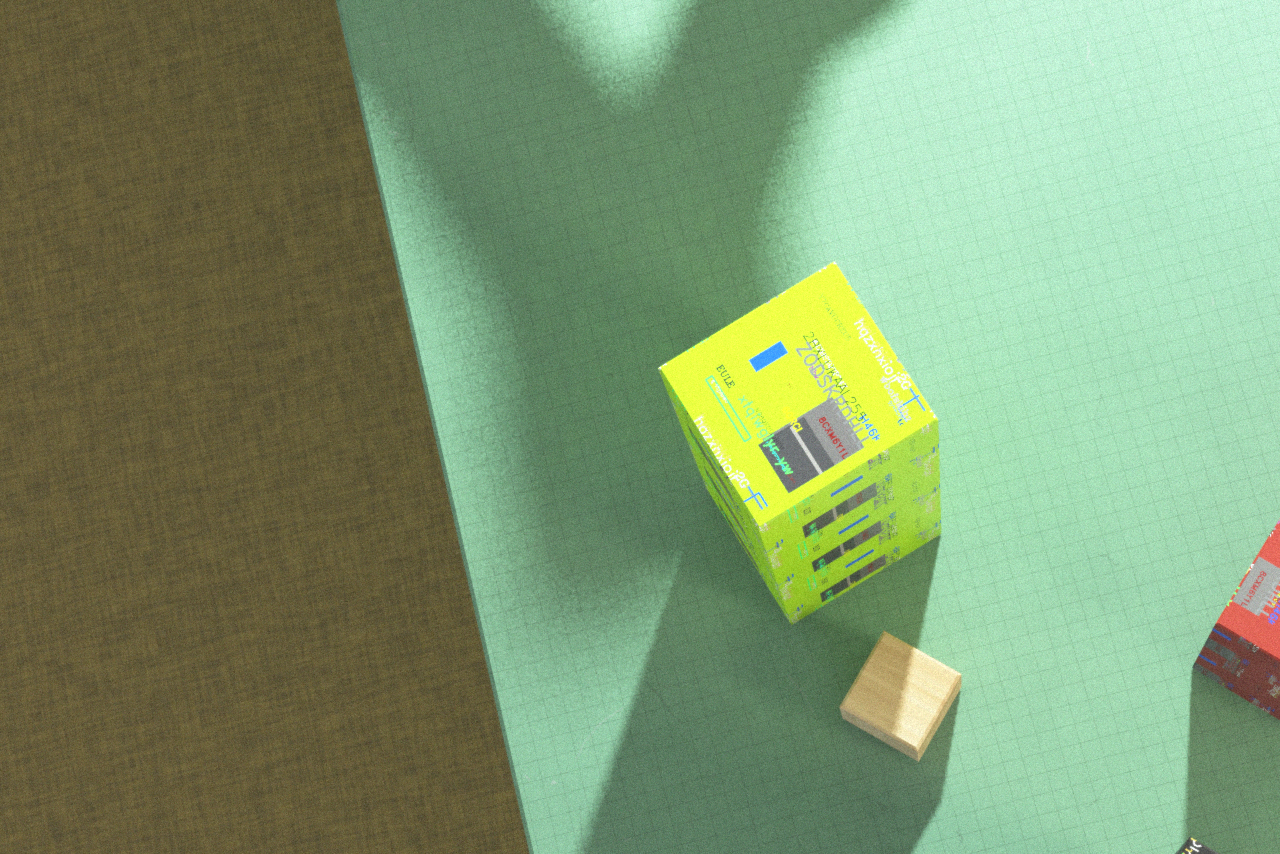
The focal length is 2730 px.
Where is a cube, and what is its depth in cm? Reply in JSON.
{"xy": [901, 696], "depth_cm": 108.7}
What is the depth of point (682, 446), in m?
1.159
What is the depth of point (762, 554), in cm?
102.2
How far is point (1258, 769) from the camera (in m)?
1.100
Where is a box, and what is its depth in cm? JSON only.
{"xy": [811, 441], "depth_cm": 95.1}
